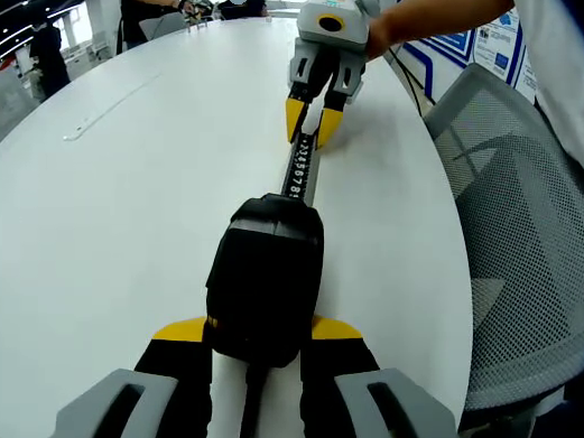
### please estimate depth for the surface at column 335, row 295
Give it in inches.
6.5 inches

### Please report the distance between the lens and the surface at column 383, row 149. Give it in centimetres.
28.1 centimetres

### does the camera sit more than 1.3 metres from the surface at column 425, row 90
Yep

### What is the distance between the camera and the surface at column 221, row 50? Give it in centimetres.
56.0 centimetres

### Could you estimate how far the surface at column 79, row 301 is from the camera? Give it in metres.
0.130 metres

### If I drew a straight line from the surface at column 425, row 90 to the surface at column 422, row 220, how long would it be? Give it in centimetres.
310.4 centimetres

